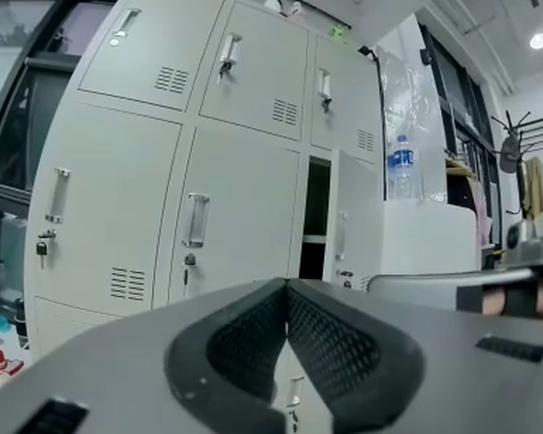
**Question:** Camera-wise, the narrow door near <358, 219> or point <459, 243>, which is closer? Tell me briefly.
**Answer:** The narrow door near <358, 219>, I think.

